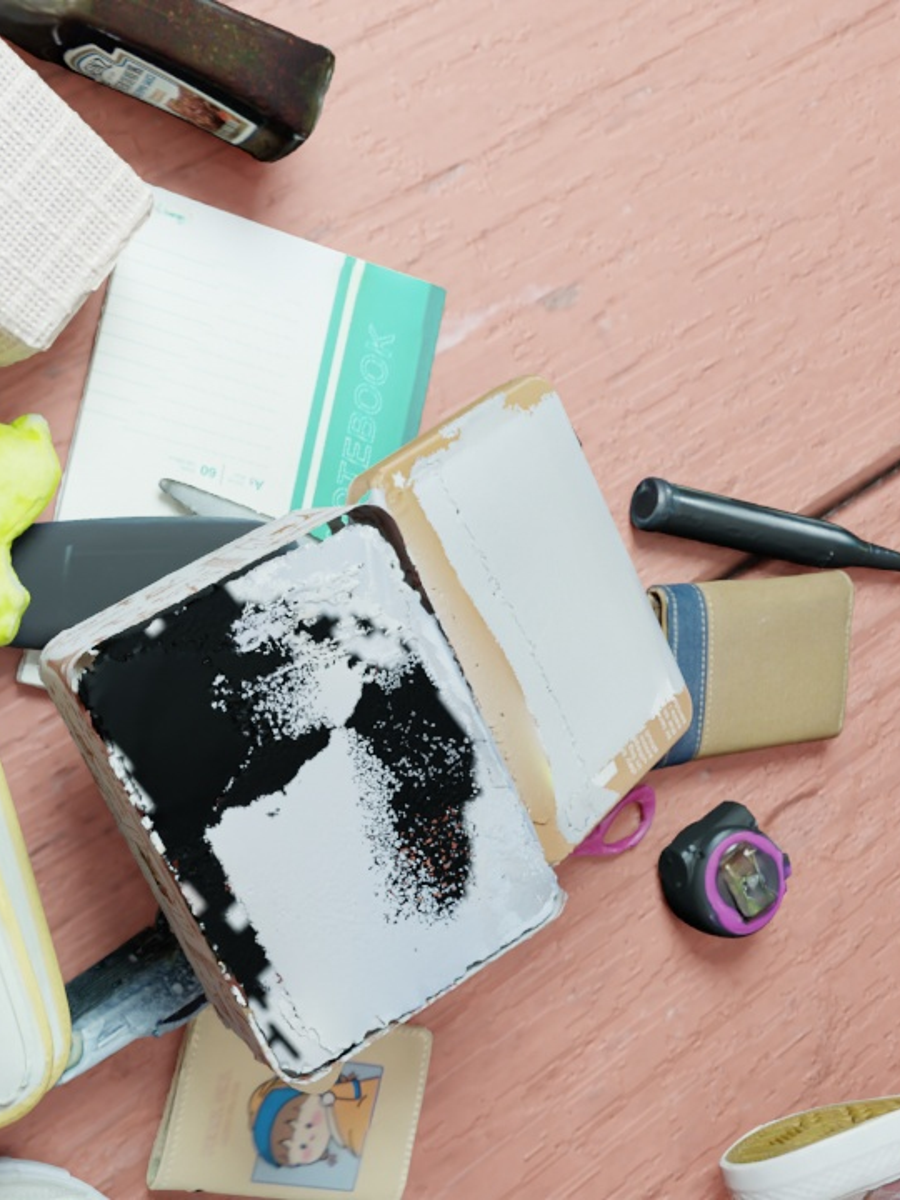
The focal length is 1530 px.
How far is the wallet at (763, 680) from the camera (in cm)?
73.8
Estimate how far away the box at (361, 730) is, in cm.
59.7
